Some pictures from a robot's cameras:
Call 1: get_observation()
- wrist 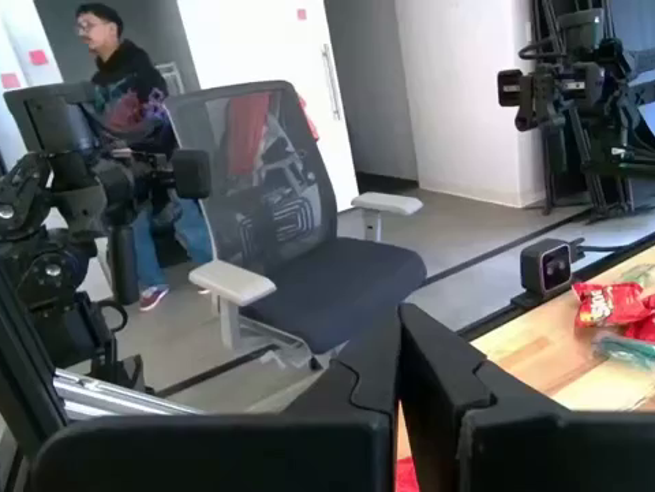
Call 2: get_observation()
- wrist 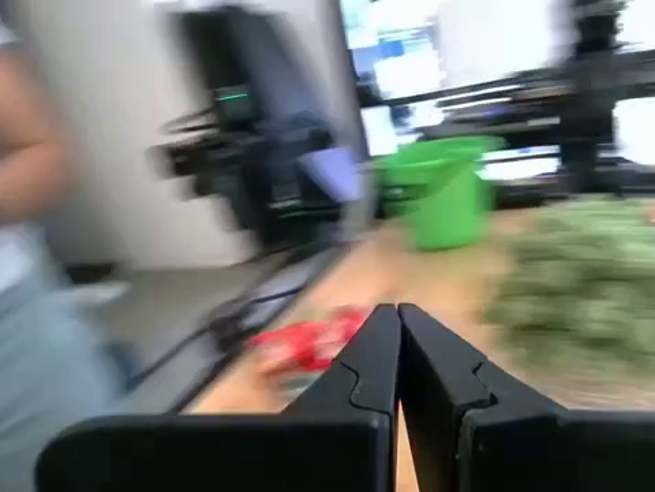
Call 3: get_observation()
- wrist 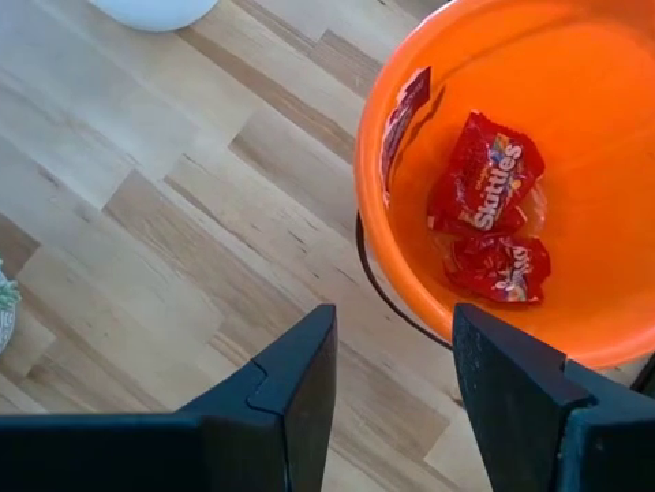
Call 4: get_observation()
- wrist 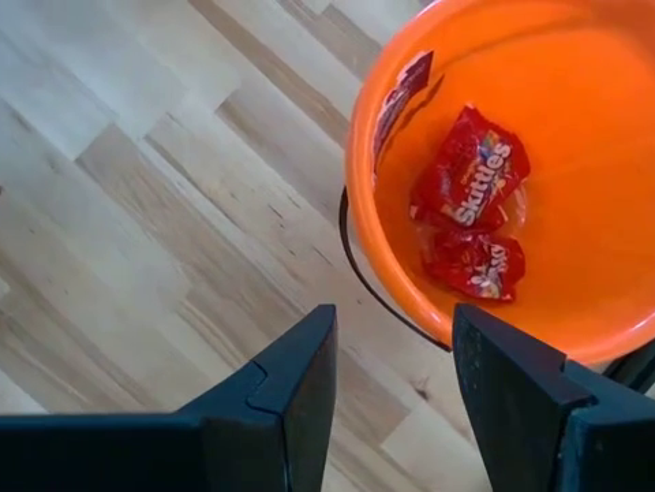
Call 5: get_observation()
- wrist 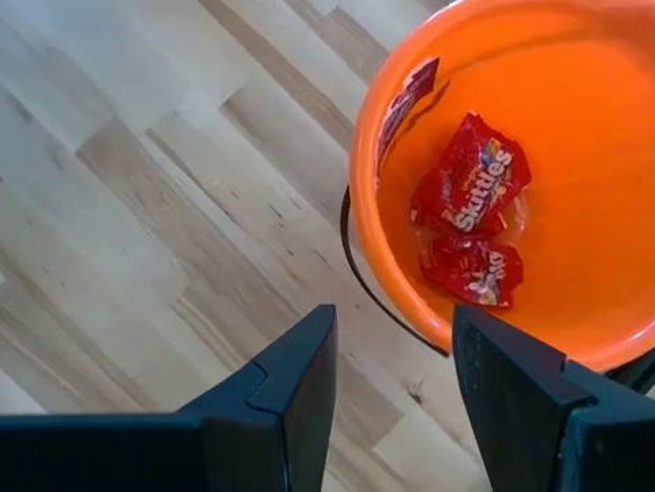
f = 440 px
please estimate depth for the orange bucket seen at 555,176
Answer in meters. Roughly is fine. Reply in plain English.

The depth is 0.3 m.

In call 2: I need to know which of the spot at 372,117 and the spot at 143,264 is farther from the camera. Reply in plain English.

The spot at 143,264 is further away.

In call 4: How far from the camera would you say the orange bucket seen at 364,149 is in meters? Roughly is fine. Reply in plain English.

Somewhere near 0.2 m.

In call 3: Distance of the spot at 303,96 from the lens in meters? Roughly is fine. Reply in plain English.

0.3 m or so.

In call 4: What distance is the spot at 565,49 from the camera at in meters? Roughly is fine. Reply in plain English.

The camera is 0.2 m from the spot at 565,49.

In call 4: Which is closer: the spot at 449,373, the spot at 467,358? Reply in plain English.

The closer one is the spot at 467,358.

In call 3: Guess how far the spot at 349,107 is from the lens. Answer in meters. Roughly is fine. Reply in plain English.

It's about 0.3 m away.

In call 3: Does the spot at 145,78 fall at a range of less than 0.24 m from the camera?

no

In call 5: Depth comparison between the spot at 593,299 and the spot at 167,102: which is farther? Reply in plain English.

The spot at 167,102 is further.

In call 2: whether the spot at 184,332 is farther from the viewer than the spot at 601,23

yes

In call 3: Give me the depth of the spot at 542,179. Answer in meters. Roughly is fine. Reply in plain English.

The spot at 542,179 sits about 0.3 m away.

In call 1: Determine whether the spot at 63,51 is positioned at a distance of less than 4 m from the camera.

yes

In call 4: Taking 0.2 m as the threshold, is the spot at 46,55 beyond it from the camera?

yes

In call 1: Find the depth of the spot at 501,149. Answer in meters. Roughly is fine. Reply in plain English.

Roughly 3.1 m from the viewpoint.

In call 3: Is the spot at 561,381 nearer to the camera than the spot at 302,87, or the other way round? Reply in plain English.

The nearer one is the spot at 561,381.

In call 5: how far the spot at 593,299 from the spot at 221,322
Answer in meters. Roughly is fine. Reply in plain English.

I get 0.2 m.

